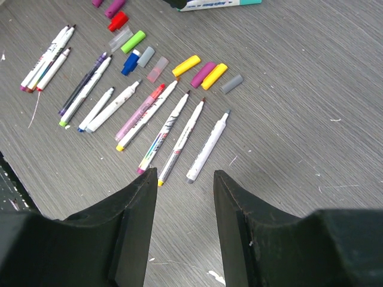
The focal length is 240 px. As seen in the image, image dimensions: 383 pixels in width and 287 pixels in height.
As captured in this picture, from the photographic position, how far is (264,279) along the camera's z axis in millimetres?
61

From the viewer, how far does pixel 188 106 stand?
33.1 cm

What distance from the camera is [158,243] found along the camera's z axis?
31.4cm

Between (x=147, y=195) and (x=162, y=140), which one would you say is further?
(x=162, y=140)

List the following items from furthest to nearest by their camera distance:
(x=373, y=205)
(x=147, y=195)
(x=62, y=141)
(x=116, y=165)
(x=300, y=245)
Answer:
(x=62, y=141)
(x=116, y=165)
(x=373, y=205)
(x=147, y=195)
(x=300, y=245)

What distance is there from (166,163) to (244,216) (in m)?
0.247

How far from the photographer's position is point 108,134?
349 mm

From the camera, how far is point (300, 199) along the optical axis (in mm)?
288

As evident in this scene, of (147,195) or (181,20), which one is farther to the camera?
(181,20)

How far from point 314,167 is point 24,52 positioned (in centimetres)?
48.8

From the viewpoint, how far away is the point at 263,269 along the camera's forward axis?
0.060 m

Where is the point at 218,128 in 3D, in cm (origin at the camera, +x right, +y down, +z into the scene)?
(3.9, -2.3, 31.0)

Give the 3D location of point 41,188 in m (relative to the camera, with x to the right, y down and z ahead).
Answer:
(-0.227, 0.065, 0.359)

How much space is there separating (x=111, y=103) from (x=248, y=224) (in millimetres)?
317

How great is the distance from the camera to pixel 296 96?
0.305 metres

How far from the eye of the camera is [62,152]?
36.0cm

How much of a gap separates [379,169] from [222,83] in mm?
219
